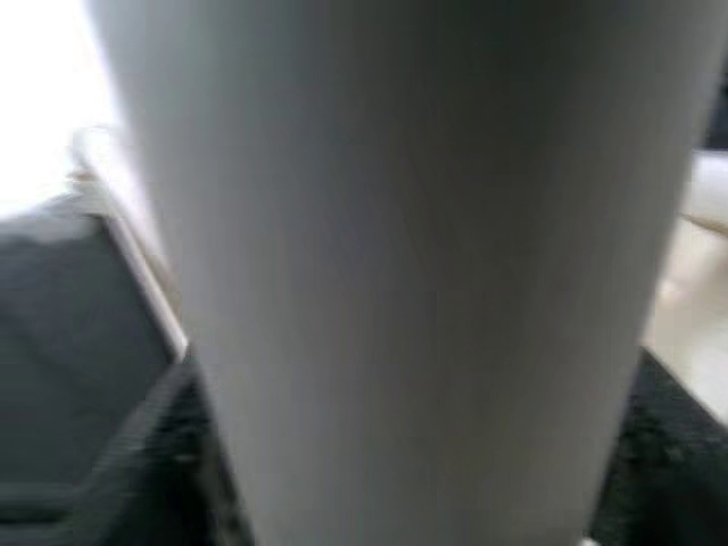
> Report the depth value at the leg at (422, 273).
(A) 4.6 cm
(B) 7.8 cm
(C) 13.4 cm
A
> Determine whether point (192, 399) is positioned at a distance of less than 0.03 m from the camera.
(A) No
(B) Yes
A
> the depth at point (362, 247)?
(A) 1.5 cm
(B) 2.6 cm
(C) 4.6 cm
C
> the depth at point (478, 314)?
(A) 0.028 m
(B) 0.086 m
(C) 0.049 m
C
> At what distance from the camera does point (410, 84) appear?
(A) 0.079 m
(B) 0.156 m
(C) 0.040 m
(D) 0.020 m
C
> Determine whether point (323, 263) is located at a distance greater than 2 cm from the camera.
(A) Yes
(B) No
A
